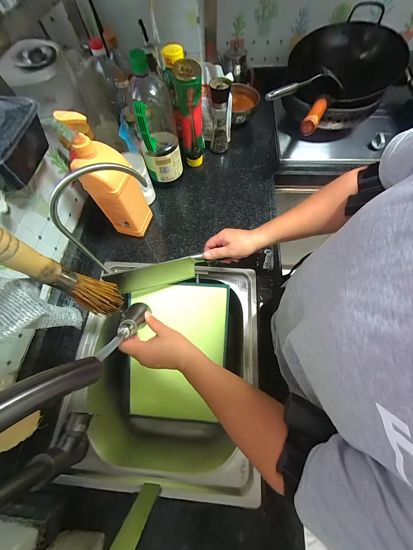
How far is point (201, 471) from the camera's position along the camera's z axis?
1.268 ft

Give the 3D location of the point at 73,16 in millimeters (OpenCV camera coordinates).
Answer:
(-336, -654, 506)

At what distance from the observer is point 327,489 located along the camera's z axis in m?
0.191

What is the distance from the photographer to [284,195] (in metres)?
0.764

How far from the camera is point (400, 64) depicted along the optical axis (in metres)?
0.605

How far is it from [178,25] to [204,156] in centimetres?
34.1

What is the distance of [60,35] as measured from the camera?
560 mm

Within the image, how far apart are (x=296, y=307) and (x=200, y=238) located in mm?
336

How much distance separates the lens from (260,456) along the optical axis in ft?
0.825

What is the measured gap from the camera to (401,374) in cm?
14.2

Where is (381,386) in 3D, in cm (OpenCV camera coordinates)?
(13.1, 8.4, 15.0)

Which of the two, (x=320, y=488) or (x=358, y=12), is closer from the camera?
(x=320, y=488)

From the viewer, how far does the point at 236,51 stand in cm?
76.6

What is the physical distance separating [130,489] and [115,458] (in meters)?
0.060

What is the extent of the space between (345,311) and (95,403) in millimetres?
552

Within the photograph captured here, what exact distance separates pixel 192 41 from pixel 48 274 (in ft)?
2.673

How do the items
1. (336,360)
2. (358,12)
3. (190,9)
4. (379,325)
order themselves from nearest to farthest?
(379,325) < (336,360) < (190,9) < (358,12)

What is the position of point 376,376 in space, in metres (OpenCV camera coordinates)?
(0.131, 0.078, 0.154)

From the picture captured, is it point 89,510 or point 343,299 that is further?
point 89,510

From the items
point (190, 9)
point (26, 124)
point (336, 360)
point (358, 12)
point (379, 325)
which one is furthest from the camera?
point (358, 12)

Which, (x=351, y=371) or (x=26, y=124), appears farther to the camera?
(x=26, y=124)

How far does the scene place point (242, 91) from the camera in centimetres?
72.9

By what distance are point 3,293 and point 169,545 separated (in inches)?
19.21
